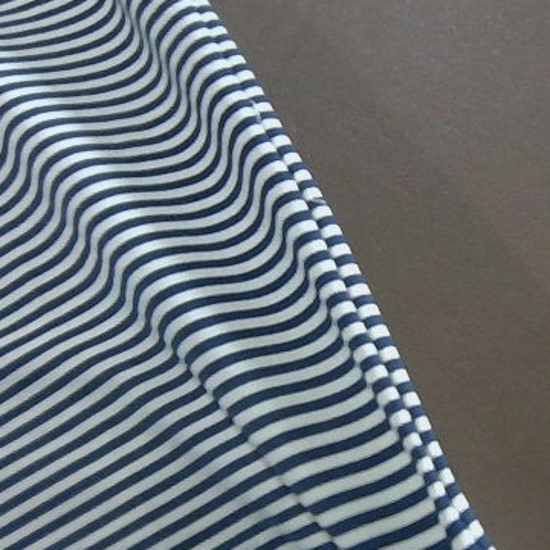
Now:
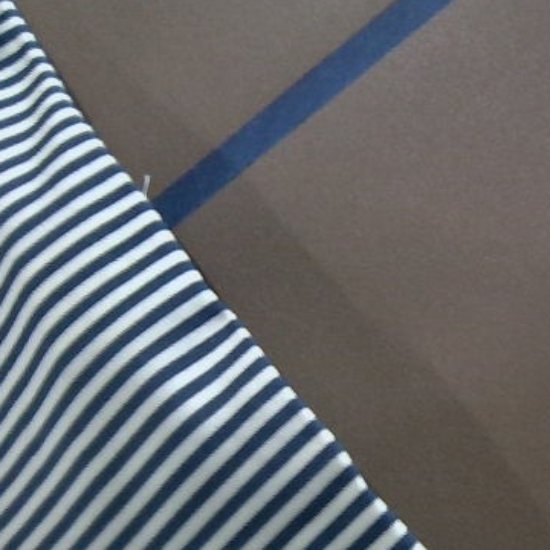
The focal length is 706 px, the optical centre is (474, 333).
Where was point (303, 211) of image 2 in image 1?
out of view
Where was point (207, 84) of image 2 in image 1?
out of view
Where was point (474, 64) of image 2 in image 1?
out of view
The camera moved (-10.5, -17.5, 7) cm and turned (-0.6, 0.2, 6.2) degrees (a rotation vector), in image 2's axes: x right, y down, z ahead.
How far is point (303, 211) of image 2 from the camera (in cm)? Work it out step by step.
Same point in image 1: out of view, so can't triangulate
Depth: about 18.1 cm
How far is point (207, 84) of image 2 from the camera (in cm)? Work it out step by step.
Same point in image 1: out of view, so can't triangulate
Depth: about 18.9 cm
